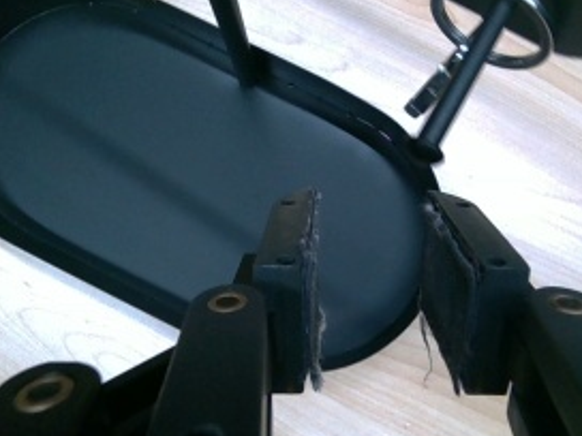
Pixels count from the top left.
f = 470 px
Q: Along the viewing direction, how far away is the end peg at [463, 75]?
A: approx. 86 millimeters
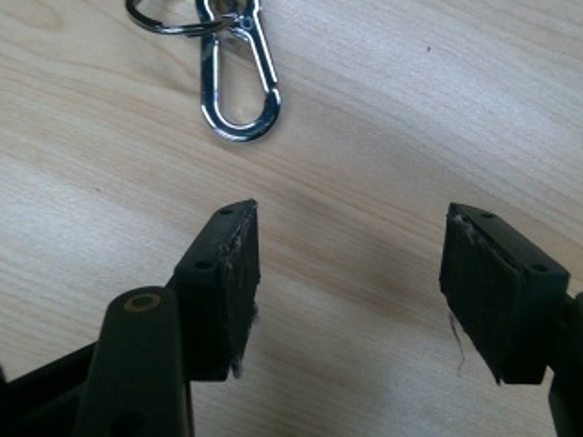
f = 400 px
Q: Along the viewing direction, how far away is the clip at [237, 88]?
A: approx. 122 millimeters
